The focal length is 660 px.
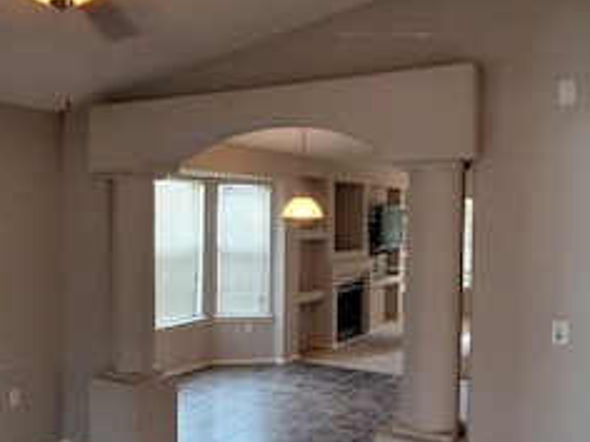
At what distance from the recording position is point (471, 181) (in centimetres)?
331

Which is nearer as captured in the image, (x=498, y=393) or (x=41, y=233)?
(x=498, y=393)

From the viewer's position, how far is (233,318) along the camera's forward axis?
24.4 feet

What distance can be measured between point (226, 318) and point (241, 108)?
412 cm

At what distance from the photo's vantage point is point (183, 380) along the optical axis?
6595mm

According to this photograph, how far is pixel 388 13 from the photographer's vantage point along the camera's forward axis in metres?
3.41

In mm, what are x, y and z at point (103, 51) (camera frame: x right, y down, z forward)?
(-1053, -925, 3554)

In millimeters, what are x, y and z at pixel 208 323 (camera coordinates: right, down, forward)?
(-986, 1148, 7301)

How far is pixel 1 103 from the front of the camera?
4.02 m

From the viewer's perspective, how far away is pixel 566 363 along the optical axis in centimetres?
303

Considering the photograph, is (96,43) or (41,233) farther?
(41,233)

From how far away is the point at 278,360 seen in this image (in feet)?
24.5

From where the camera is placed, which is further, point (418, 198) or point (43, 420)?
point (43, 420)

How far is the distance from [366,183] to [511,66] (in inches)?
244

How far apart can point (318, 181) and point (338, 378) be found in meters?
2.64

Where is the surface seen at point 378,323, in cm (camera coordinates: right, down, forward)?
(121, 154, 1001)

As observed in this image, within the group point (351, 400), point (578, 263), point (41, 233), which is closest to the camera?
point (578, 263)

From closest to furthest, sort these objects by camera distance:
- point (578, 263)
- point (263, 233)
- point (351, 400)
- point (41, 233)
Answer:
point (578, 263), point (41, 233), point (351, 400), point (263, 233)

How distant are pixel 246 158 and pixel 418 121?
13.1 ft

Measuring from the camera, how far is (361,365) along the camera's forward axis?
7.41 metres

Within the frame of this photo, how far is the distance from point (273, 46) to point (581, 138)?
1.65 m

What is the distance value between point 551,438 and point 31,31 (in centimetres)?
308

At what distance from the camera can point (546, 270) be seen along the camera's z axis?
3.06m
